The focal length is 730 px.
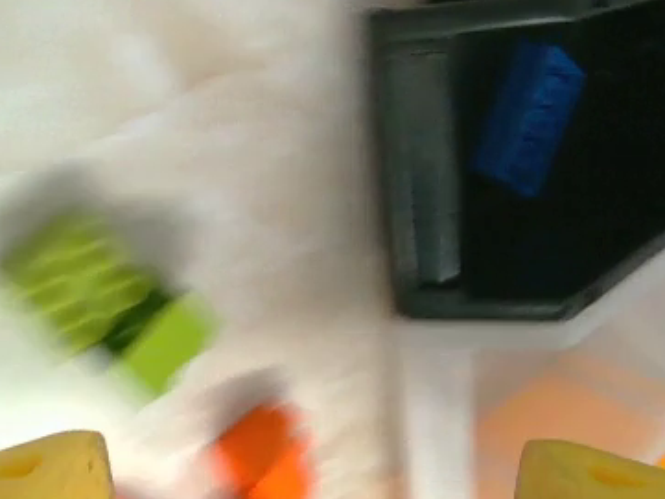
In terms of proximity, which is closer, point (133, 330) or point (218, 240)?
point (133, 330)

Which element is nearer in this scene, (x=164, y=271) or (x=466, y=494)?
(x=164, y=271)

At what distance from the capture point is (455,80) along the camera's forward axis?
315 mm

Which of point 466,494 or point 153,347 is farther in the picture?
point 466,494

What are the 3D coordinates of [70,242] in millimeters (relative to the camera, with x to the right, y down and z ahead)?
(-74, -2, 202)

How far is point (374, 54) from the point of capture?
0.253 metres

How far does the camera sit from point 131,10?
214 mm

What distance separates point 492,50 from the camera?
1.067 ft

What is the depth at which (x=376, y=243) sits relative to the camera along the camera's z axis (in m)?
0.313

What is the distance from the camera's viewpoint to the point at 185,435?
0.273m

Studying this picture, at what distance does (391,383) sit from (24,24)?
226 mm

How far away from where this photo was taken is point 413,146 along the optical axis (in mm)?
260

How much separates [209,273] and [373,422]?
127 mm

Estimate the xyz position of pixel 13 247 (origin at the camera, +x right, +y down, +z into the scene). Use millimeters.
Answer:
(-94, -1, 211)

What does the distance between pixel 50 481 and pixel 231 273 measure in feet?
0.626

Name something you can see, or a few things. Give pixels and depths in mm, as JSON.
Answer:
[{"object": "black bin", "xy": [406, 181], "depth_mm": 266}]

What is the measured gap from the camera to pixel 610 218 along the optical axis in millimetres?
335

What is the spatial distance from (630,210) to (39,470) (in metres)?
0.316
